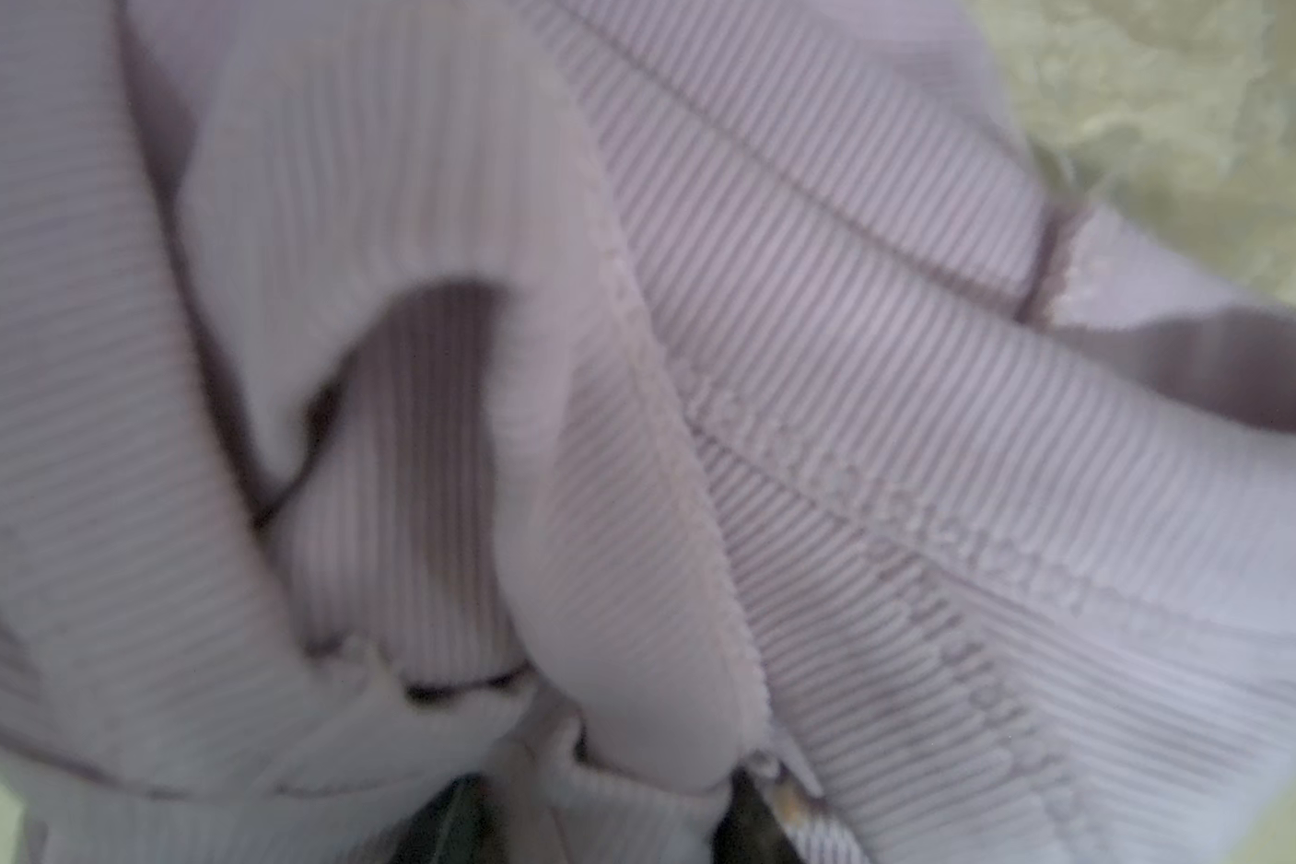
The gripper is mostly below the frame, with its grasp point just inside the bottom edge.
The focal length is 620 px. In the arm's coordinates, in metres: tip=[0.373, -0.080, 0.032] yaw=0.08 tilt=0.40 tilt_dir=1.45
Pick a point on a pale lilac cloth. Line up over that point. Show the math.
Pale lilac cloth: at (1035, 545)
Where the gripper would land: (579, 743)
Error right in the picture ≈ 0.044 m
Error up in the picture ≈ 0.044 m
Picture right, in the arm's axes = (cos(yaw), sin(yaw)) = (cos(0.08), sin(0.08)) = (0.997, 0.080)
Picture up, in the arm's axes = (-sin(yaw), cos(yaw)) = (-0.080, 0.997)
Move = error right × picture right + error up × picture up = 0.044 × (0.997, 0.080) + 0.044 × (-0.080, 0.997) = (0.040, 0.047) m
Goal = tip + move = (0.373, -0.080) + (0.040, 0.047) = (0.413, -0.033) m
Distance to move = √(0.040² + 0.047²) = 0.062 m
Lined up before the move (within 0.02 m)? 0.062 ≥ 0.02, so no
